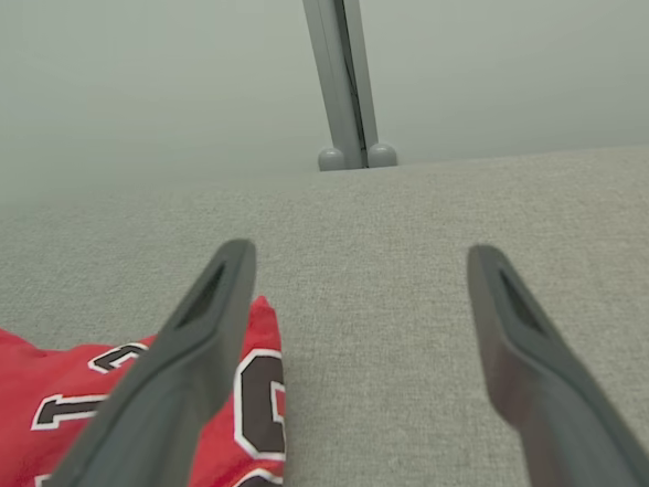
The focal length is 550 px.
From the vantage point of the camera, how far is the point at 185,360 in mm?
80

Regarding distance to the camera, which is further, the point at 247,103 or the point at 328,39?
the point at 247,103

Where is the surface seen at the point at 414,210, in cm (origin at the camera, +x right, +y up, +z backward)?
(6.2, 2.3, -36.9)

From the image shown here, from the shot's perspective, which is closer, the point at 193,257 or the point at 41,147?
the point at 193,257

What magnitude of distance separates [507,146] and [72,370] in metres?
0.59

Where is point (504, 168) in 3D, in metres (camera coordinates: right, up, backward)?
(0.139, 0.059, -0.409)

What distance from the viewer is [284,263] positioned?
1.121 ft

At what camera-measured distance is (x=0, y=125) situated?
0.81m

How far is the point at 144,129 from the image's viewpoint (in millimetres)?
772

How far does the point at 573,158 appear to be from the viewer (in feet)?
1.34

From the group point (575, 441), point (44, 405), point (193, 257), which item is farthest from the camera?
point (193, 257)

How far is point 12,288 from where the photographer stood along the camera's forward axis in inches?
15.04

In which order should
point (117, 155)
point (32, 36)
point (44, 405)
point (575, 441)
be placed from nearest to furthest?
point (575, 441) → point (44, 405) → point (32, 36) → point (117, 155)

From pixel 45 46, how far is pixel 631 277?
0.74m

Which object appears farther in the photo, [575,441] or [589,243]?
[589,243]

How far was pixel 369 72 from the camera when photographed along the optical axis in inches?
26.16

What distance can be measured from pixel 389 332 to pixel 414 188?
6.19 inches

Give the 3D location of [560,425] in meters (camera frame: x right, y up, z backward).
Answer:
(0.031, -0.024, -0.069)

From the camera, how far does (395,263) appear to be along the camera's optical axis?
0.32 meters

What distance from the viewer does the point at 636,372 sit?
0.759ft

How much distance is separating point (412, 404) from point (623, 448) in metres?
0.18

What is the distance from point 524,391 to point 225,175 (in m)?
0.75

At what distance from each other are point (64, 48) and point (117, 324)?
1.768 ft
